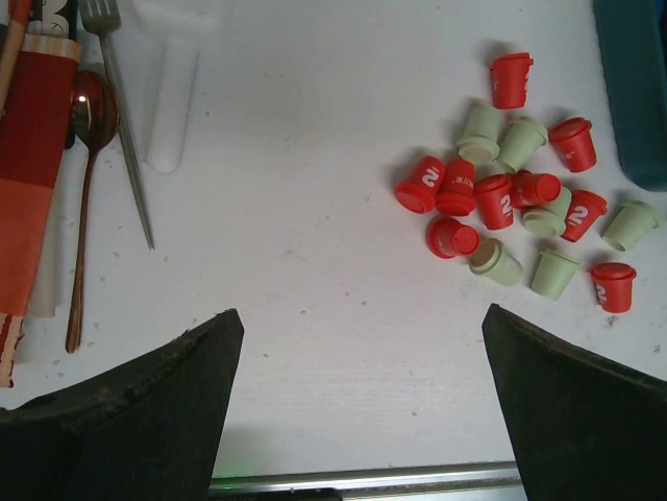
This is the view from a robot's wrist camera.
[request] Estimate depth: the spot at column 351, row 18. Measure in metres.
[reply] 0.351 m.
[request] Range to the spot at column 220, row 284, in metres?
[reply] 0.337 m.
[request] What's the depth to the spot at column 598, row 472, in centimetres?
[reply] 8.0 cm.
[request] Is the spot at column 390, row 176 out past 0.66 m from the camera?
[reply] No.
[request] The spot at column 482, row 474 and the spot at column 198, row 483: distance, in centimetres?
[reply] 36.9 cm.
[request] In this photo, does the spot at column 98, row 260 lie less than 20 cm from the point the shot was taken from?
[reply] No.
